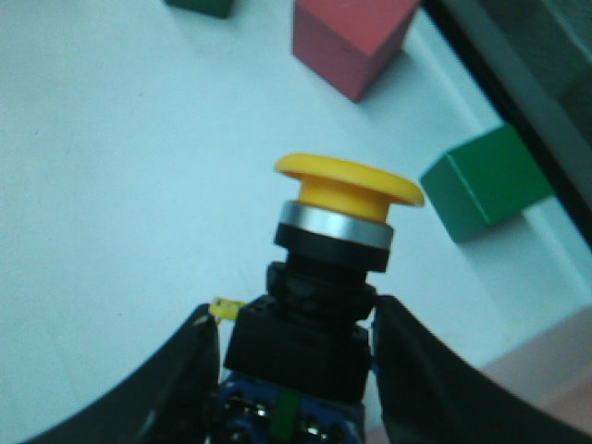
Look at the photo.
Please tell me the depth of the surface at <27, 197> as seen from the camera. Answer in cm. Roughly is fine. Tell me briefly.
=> The depth of the surface at <27, 197> is 29 centimetres.
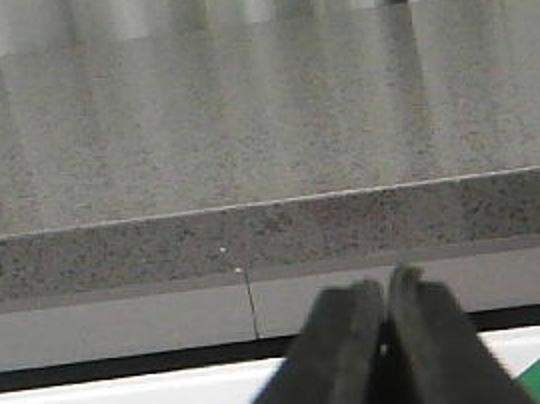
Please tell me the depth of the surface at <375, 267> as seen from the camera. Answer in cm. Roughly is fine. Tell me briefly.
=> The depth of the surface at <375, 267> is 55 centimetres.
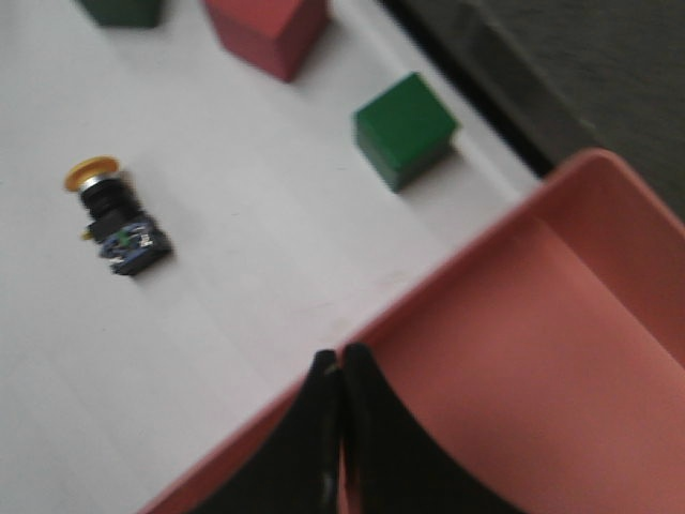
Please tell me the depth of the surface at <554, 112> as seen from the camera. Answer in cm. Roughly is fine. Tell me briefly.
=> The depth of the surface at <554, 112> is 27 centimetres.
